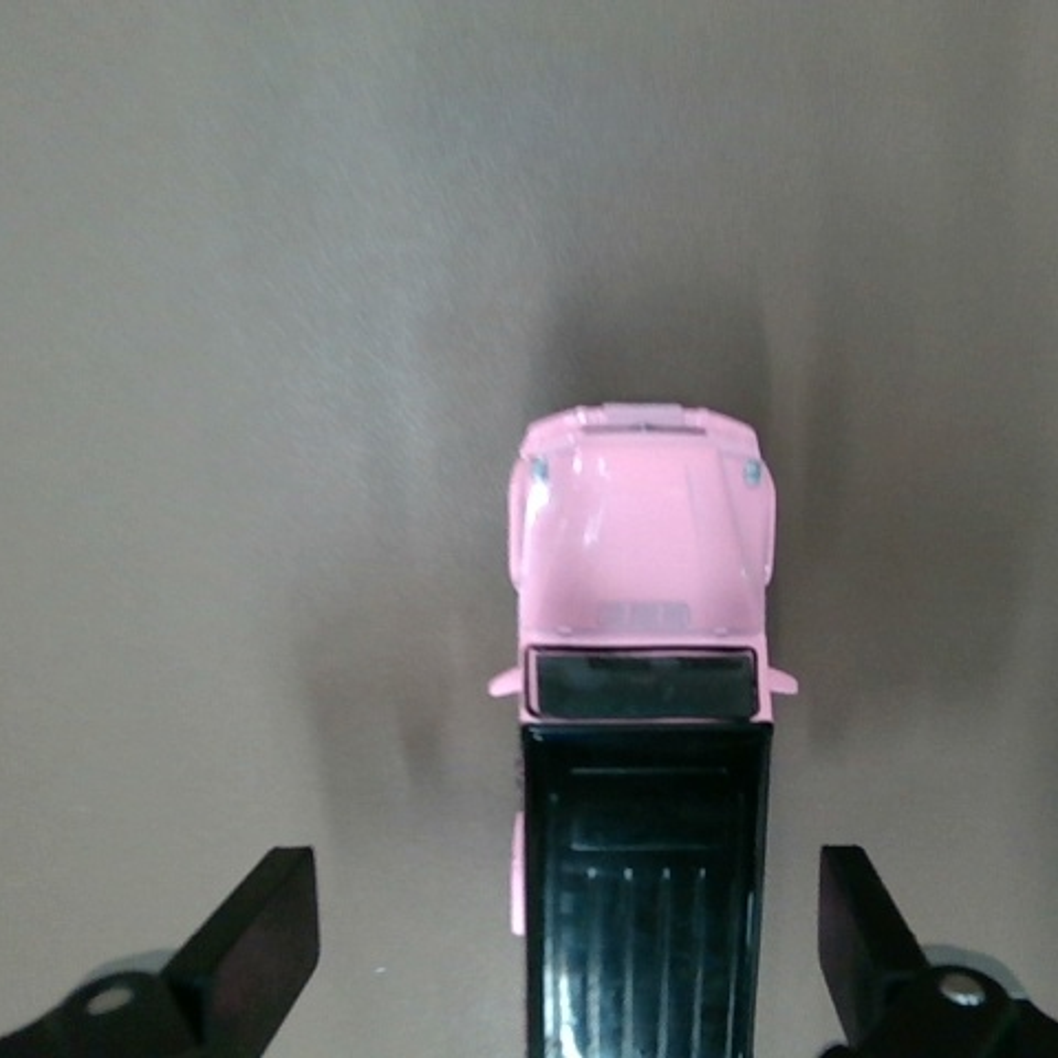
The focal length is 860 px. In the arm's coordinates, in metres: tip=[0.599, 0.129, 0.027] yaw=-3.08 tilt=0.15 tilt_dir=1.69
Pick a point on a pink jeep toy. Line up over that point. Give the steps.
Pink jeep toy: pixel (642, 708)
Spot straight below the gripper: (570, 861)
Offset right in the image ≈ 0.014 m
Offset up in the image ≈ 0.037 m
Image right, in the arm's axes = (cos(yaw), sin(yaw)) = (cos(-3.08), sin(-3.08)) = (-0.998, -0.062)
Image up, in the arm's axes = (-sin(yaw), cos(yaw)) = (0.062, -0.998)
Move = offset right × image right + offset up × image up = 0.014 × (-0.998, -0.062) + 0.037 × (0.062, -0.998) = (-0.012, -0.038) m
Goal = tip + move = (0.599, 0.129) + (-0.012, -0.038) = (0.587, 0.091) m
Length of the move = √((-0.012)² + (-0.038)²) = 0.040 m
Lined up before the move (within 0.02 m)? 0.040 ≥ 0.02, so no
